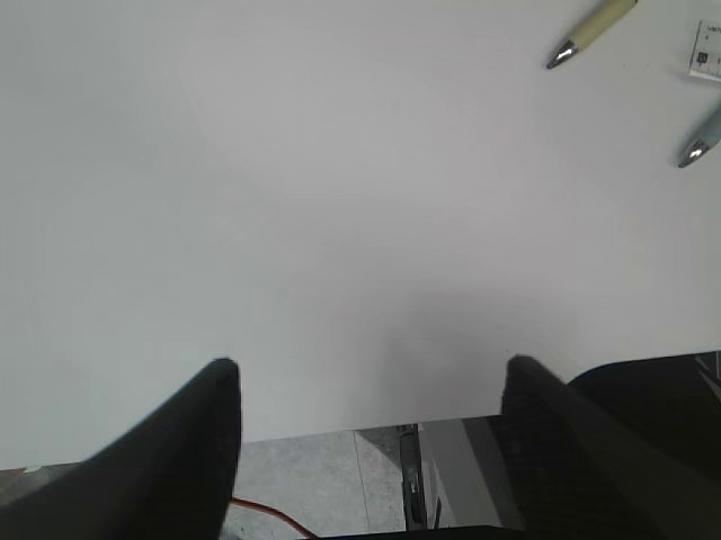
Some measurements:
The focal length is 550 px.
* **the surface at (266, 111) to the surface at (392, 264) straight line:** 11.3 centimetres.
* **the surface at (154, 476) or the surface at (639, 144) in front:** The surface at (154, 476).
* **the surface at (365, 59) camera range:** 30.8 centimetres.
